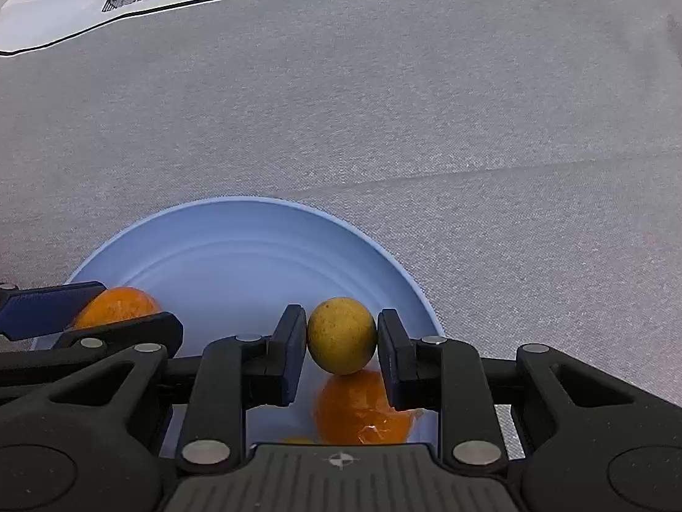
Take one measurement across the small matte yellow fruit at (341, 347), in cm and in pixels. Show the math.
Actual span ≈ 2.4 cm
Edges: (341, 297), (341, 375)
Span in pixels = 375 - 297 = 78 px
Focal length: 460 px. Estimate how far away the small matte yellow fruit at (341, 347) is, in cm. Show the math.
Distance = focal length * actual span / span in pixels = 460 * 2.4 / 78 = 14.2 cm
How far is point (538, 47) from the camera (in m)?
0.303
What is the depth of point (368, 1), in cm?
34.1
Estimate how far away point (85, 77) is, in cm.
32.5
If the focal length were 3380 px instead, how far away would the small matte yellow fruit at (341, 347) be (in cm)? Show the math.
Distance = focal length * actual span / span in pixels = 3380 * 2.4 / 78 = 104.0 cm
